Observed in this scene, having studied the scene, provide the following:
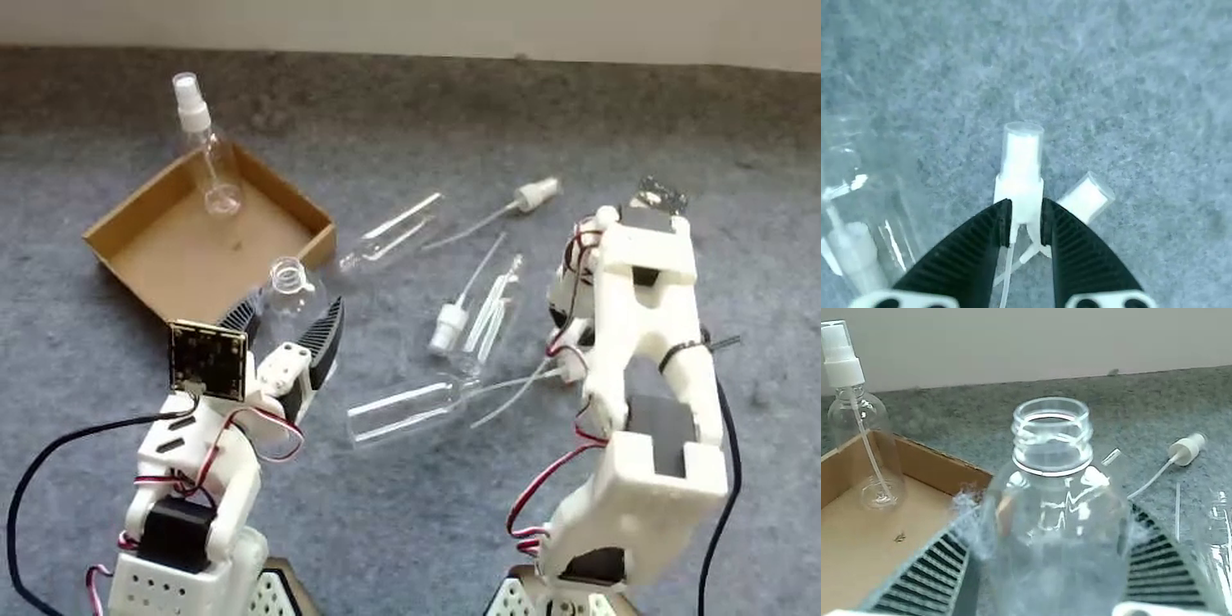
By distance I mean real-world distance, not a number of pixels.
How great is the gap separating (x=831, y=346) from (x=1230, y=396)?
0.439m

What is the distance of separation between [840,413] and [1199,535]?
0.282 meters

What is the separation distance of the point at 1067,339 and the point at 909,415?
217mm

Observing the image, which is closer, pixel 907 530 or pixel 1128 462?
pixel 907 530

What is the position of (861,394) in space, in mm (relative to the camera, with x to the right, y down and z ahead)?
(-116, -47, 252)

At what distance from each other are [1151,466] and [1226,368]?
255 mm

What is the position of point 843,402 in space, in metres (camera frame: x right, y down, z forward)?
(-0.125, -0.041, 0.243)

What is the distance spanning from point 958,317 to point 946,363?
58 millimetres

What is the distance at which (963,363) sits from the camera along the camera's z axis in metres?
0.452

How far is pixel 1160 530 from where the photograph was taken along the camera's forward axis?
0.358ft

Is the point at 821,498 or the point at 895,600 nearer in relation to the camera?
the point at 895,600

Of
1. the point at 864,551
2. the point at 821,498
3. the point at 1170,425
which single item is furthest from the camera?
the point at 1170,425

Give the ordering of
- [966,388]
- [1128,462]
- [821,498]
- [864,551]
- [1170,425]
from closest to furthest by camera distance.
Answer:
[864,551] < [821,498] < [1128,462] < [1170,425] < [966,388]

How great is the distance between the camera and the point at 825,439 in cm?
37.1

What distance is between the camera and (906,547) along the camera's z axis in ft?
0.884

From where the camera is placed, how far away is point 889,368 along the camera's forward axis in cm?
43.8

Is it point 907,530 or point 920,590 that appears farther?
point 907,530

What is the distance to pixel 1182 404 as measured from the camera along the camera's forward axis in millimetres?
443

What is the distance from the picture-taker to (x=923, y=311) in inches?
15.95

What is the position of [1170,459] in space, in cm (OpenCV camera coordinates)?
(13.5, -0.3, 34.8)

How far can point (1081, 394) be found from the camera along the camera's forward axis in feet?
1.494

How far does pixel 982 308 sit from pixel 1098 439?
20.0 cm

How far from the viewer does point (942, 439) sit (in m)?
0.379
